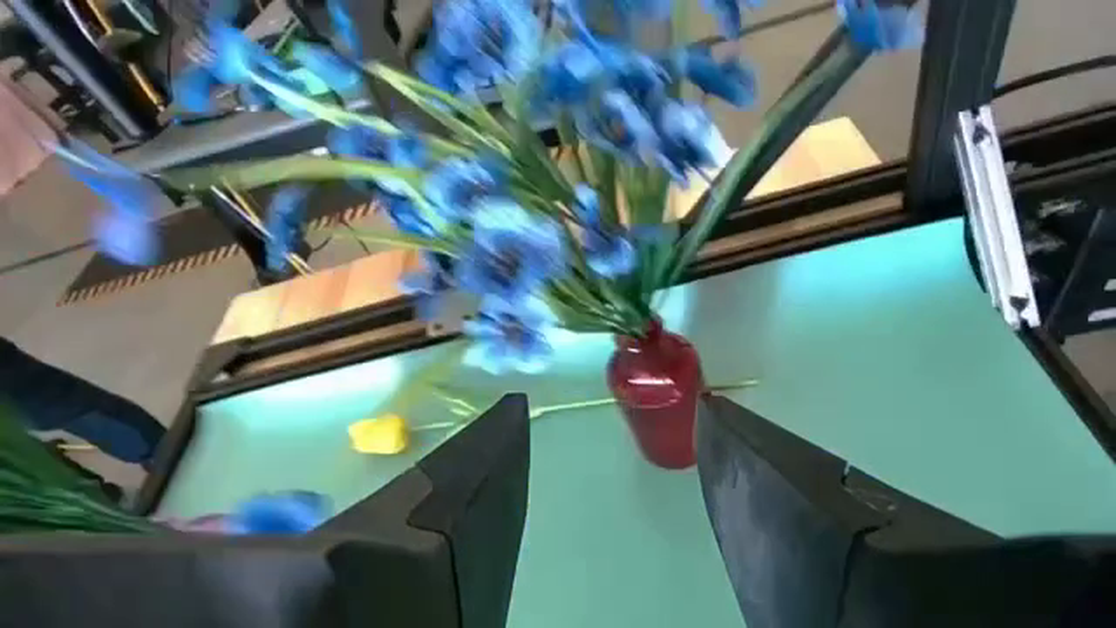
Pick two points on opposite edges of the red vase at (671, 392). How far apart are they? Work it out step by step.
True span ≈ 5.2 cm
Edges: (625, 416), (701, 378)
Span in the image = √((701 − 625)² + (416 − 378)²) = 85 px
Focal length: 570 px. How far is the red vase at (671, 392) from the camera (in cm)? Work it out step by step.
Distance from the camera = focal length × true span ÷ span in the image = 570 × 5.2 ÷ 85 = 34.9 cm
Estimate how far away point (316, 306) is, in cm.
64.3
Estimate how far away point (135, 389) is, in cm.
213.2
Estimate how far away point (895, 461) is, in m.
0.346
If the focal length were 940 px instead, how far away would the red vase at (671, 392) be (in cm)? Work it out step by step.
Distance from the camera = focal length × true span ÷ span in the image = 940 × 5.2 ÷ 85 = 57.5 cm
